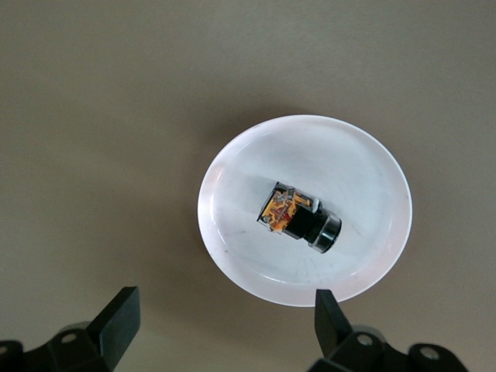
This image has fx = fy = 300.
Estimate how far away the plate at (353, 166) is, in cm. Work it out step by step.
Physical span: about 18.6 cm
Opposite edges: (198, 211), (412, 211)
Apparent span = 412 - 198 = 214 px
Distance = focal length * physical span / apparent span = 300 * 18.6 / 214 = 26.1 cm
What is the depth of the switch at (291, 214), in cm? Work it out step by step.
Physical span: about 6.6 cm
Opposite edges: (266, 201), (337, 237)
Apparent span = sqrt((337 - 266)^2 + (237 - 201)^2) = 80 px
Distance = focal length * physical span / apparent span = 300 * 6.6 / 80 = 24.8 cm
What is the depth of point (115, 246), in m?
0.325
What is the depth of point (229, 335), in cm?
34.7
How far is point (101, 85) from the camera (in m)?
0.265
